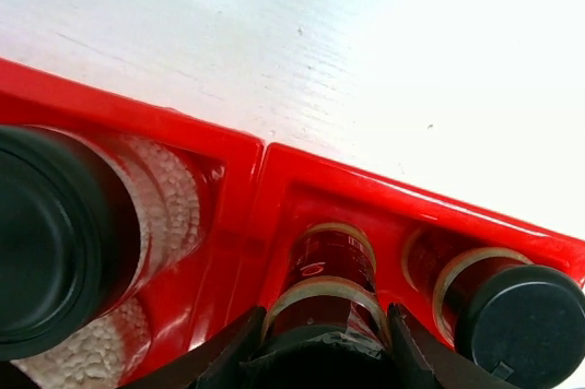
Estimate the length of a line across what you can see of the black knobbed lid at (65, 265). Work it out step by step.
True size ≈ 5.5 cm
Edges: (65, 136), (65, 338)
Apparent size = 338 - 136 = 202 px
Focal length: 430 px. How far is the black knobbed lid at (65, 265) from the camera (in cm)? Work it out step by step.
Depth = focal length * true size / apparent size = 430 * 5.5 / 202 = 11.7 cm
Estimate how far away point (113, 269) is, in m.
0.12
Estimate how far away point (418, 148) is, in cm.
21.5
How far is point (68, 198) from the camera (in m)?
0.11
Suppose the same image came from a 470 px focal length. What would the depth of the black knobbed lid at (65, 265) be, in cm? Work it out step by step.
Depth = focal length * true size / apparent size = 470 * 5.5 / 202 = 12.8 cm
